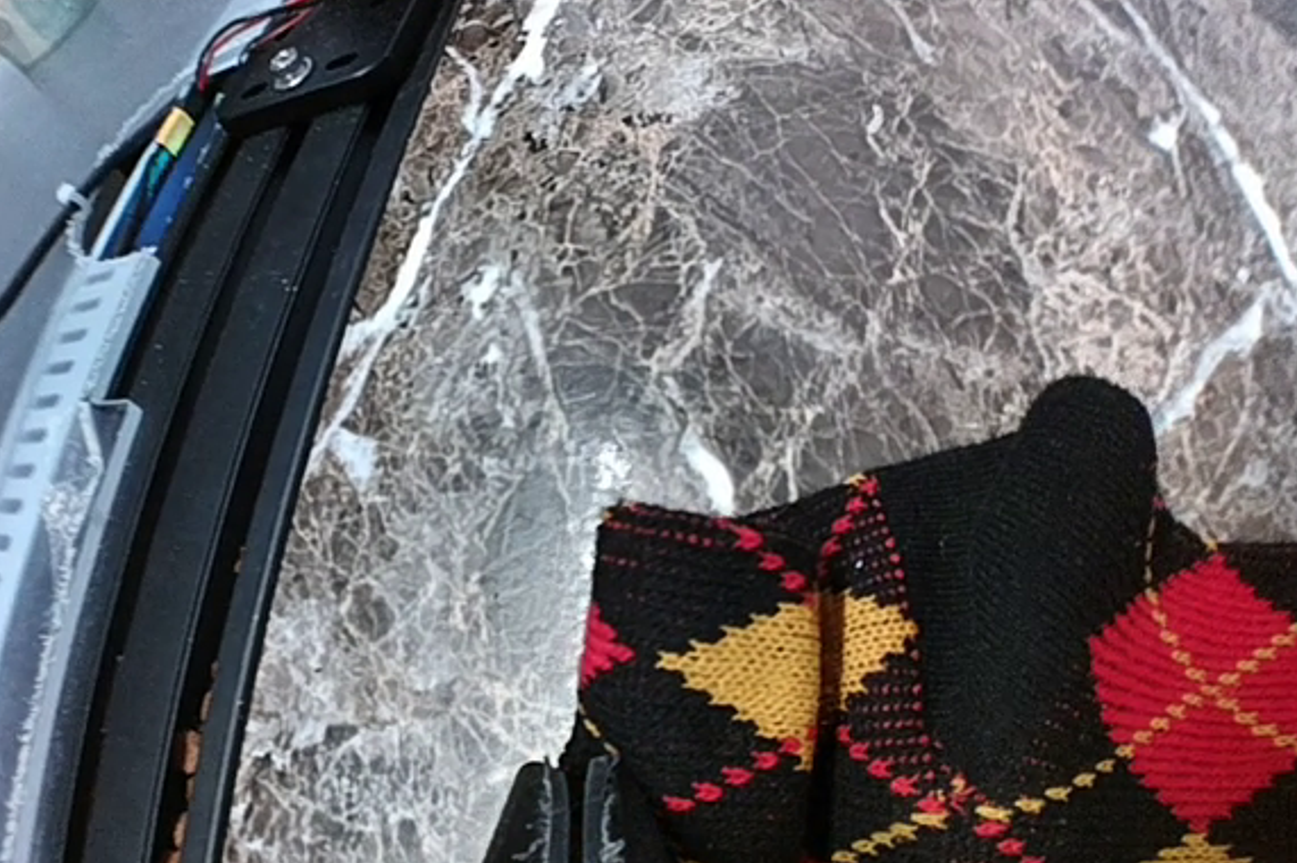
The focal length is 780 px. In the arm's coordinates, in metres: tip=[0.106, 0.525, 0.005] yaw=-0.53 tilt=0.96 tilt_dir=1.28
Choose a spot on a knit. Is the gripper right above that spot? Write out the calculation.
Knit: at (950, 698)
Going straight down, the gripper lands at: (596, 796)
Offset right in the picture ≈ 0.048 m
Offset up in the picture ≈ 0.009 m
Picture right, in the arm's axes = (cos(yaw), sin(yaw)) = (cos(-0.53), sin(-0.53)) = (0.863, -0.506)
Picture up, in the arm's axes = (-sin(yaw), cos(yaw)) = (0.506, 0.863)
Move = offset right × picture right + offset up × picture up = 0.048 × (0.863, -0.506) + 0.009 × (0.506, 0.863) = (0.046, -0.017) m
New position = tip + move = (0.106, 0.525) + (0.046, -0.017) = (0.152, 0.508) m
Length of the move = √(0.046² + (-0.017)²) = 0.049 m
Lined up (within 0.02 m)? 0.049 ≥ 0.02, so no
